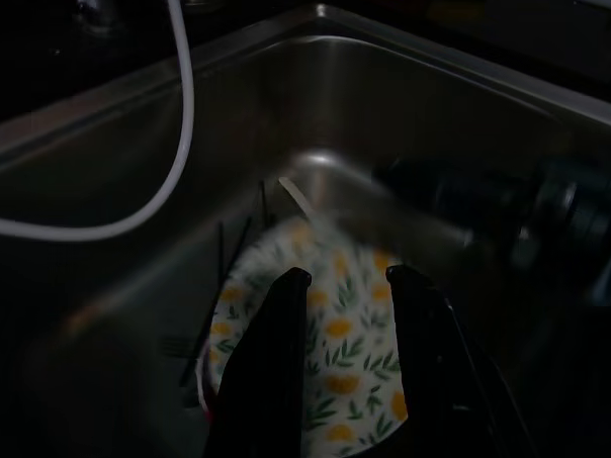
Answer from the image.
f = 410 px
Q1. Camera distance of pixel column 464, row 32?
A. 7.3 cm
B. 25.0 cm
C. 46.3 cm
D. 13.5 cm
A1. C. 46.3 cm

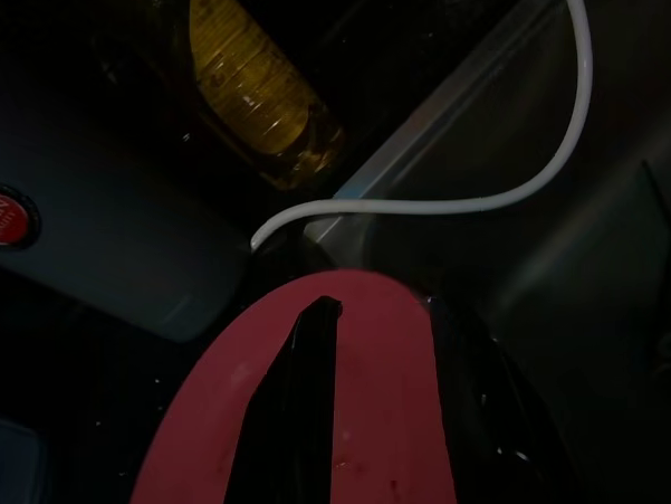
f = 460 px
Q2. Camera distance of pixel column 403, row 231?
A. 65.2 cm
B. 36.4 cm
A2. B. 36.4 cm

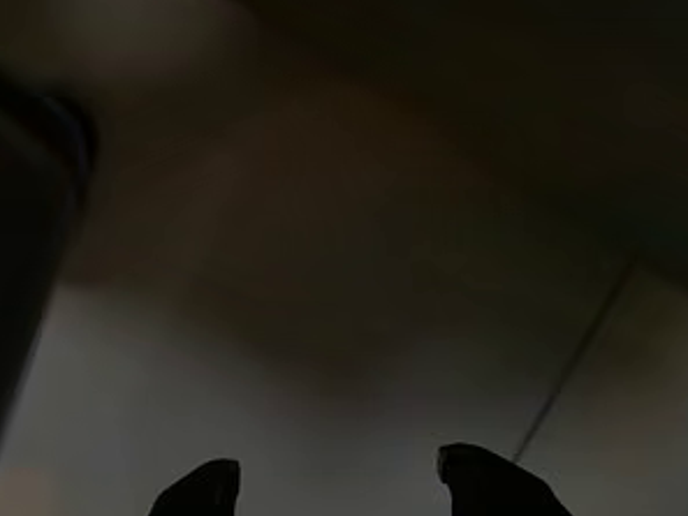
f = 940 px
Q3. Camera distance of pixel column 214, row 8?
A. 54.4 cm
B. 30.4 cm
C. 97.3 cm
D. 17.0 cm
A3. A. 54.4 cm

